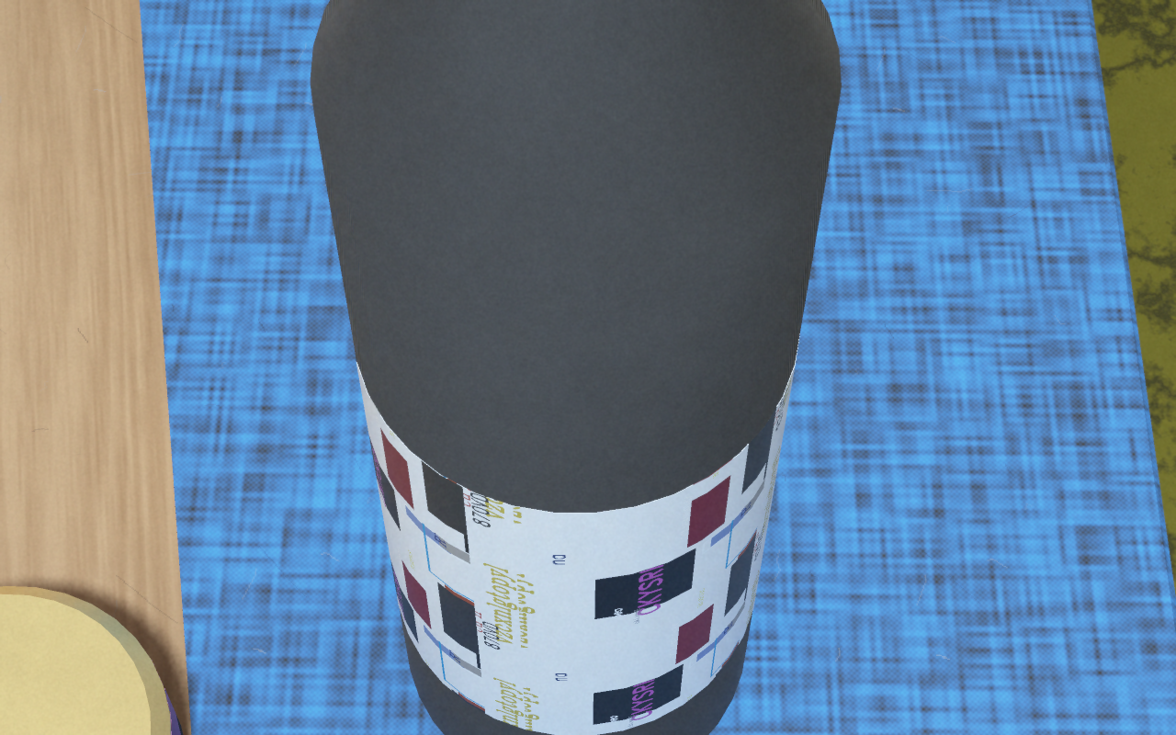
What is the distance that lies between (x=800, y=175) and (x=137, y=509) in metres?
0.286

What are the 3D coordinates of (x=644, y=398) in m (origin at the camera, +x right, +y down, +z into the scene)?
(0.010, 0.005, 0.369)

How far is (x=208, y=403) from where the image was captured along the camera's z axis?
1.943 ft

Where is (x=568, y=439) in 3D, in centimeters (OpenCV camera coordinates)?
(-0.3, 1.3, 37.8)

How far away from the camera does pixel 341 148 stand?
1.133 ft

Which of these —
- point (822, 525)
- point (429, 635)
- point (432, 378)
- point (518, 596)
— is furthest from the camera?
point (822, 525)

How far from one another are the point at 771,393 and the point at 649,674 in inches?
3.94

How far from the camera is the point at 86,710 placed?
0.509 metres

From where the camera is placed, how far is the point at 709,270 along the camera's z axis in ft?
1.121

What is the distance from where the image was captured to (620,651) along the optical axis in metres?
0.462

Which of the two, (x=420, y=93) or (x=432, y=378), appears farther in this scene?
(x=432, y=378)

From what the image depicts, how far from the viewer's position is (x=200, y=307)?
1.995ft

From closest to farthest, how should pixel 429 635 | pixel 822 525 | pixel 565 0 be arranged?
pixel 565 0 → pixel 429 635 → pixel 822 525

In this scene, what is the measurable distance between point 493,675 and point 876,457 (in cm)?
15.0

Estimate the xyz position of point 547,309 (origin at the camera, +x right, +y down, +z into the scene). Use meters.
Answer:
(-0.006, -0.009, 0.341)

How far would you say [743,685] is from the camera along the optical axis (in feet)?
1.808

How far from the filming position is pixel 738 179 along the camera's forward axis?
0.335 m

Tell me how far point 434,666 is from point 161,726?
0.067 metres

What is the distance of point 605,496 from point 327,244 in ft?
0.793

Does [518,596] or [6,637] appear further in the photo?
[6,637]

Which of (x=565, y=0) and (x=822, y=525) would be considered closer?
(x=565, y=0)

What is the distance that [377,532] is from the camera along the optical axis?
573mm

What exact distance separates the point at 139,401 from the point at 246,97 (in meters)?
0.106
